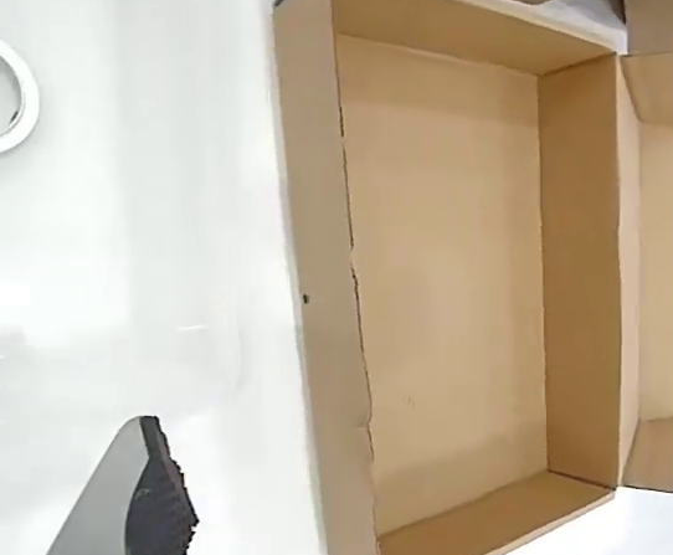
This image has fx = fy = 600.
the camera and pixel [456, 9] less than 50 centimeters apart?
Yes

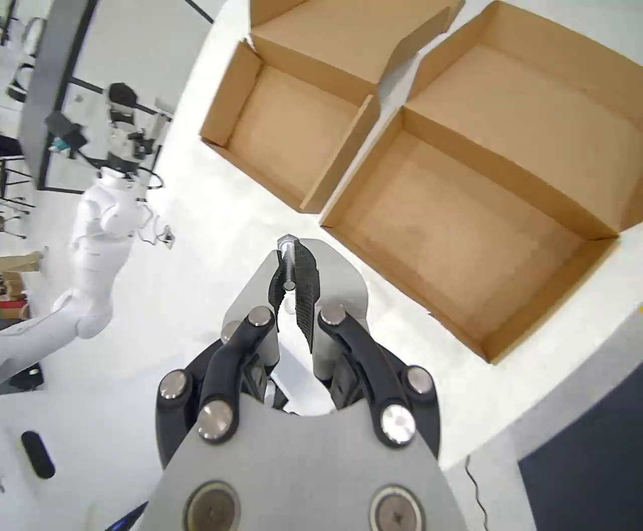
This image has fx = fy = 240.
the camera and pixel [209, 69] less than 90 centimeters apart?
Yes

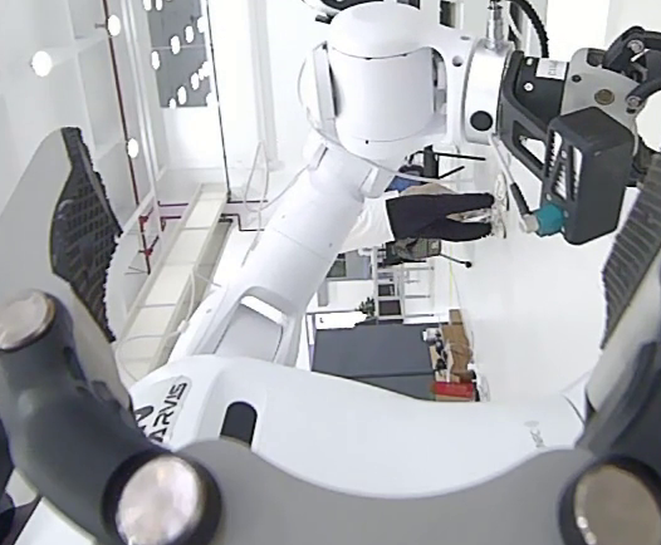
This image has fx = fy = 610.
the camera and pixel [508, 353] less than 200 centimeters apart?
No

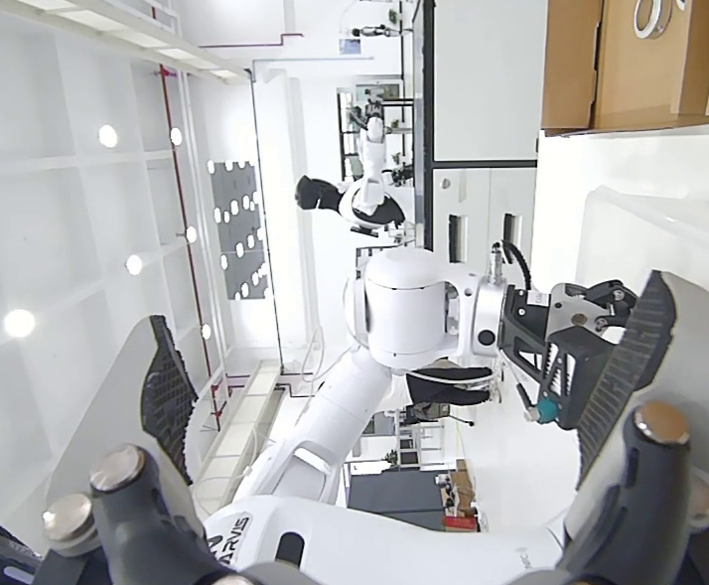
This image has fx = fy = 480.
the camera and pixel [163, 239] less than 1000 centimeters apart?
Yes

